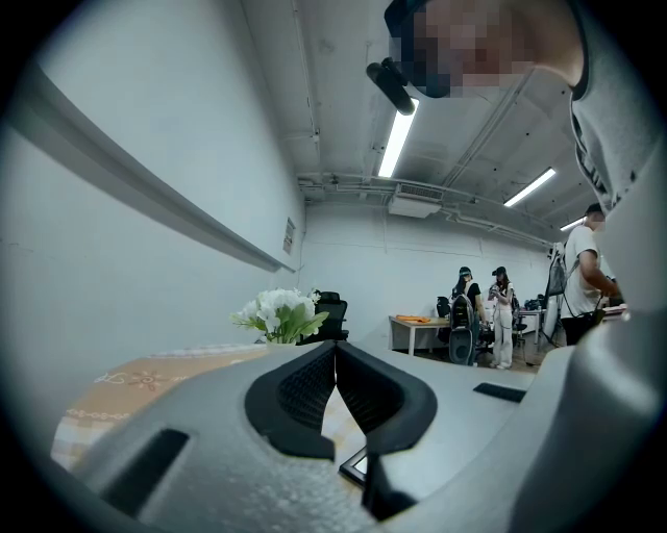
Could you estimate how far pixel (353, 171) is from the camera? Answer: 2.63 m.
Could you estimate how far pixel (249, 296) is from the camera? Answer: 1.69 m.
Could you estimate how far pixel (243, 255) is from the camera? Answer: 1.54 m.
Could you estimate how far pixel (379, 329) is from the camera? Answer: 2.84 m.
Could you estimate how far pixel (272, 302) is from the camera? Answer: 0.25 m.
